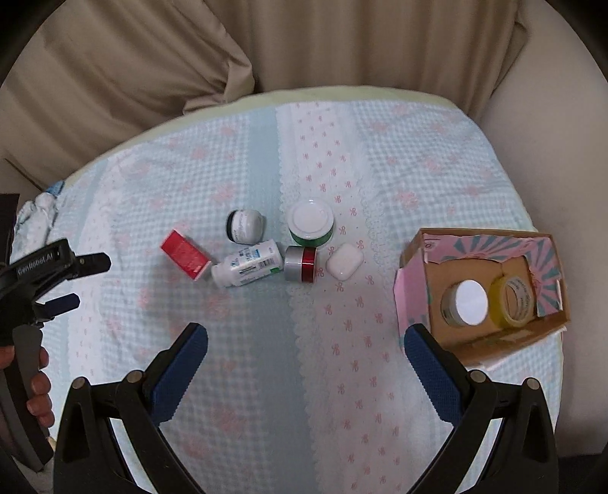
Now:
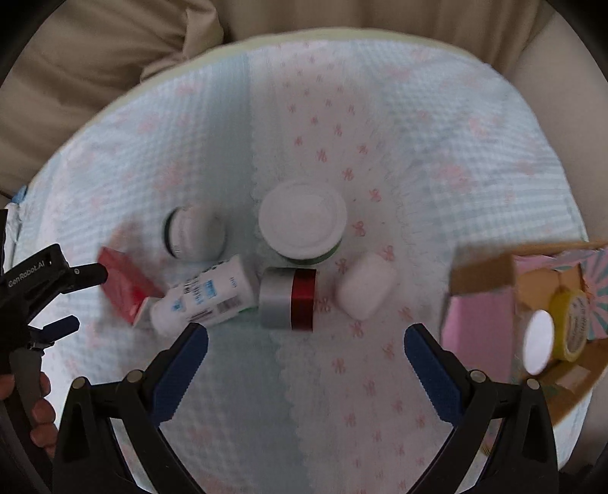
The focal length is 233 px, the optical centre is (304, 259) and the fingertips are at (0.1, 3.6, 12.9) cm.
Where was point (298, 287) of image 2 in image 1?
[305, 257]
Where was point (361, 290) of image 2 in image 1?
[342, 263]
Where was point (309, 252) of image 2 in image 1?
[312, 236]
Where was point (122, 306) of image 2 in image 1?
[188, 267]
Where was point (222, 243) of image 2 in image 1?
[261, 235]
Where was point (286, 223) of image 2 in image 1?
[301, 221]
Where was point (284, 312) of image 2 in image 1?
[297, 271]
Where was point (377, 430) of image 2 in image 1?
[354, 360]
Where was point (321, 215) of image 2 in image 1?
[319, 218]
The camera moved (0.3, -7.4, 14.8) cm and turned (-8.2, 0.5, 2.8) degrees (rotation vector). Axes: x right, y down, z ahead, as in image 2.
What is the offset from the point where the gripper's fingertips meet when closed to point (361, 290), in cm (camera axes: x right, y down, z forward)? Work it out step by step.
Same point in image 1: (342, 263)
Lens distortion: small
With the camera's turn undone = (342, 263) rotated by (8.2, -0.5, -2.8) degrees = (340, 228)
Parallax in y = 228 − 290 = -62 px
Pixels from centre = 228 − 259 = -31 px
Depth = (focal length × move down − pixels from centre × move ahead) / parallax = (233 × (-7.4) − (-31) × 14.8) / (-62) = (-1724.2 − (-458.8)) / (-62) = -1265.4 / (-62) = 20.4 cm
Right of the camera ≈ 5.2 cm
Down from the camera ≈ 2.8 cm
From the fingertips = (right, down, depth) − fingertips = (5.2, 2.8, 20.4) − (0.1, 3.6, 12.9) = (5.1, -0.8, 7.5) cm
Is that point where the fingertips would close? no
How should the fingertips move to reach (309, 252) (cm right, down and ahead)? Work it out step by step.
Same point in image 1: (312, 236)
Lens distortion: small
With the camera's turn undone = (312, 236) rotated by (8.2, -0.5, -2.8) degrees = (308, 201)
Parallax in y = 201 − 252 = -51 px
Pixels from centre = 201 − 259 = -58 px
Depth = (focal length × move down − pixels from centre × move ahead) / parallax = (233 × (-7.4) − (-58) × 14.8) / (-51) = (-1724.2 − (-858.4)) / (-51) = -865.8 / (-51) = 17.0 cm
Right of the camera = (x − centre x) × depth / focal length = (309 − 304) × 17.0 / 233 = 0.4 cm
Down from the camera = (y − centre y) × depth / focal length = (252 − 259) × 17.0 / 233 = -0.5 cm
From the fingertips = (right, down, depth) − fingertips = (0.4, -0.5, 17.0) − (0.1, 3.6, 12.9) = (0.3, -4.1, 4.1) cm
Is that point where the fingertips would close? no
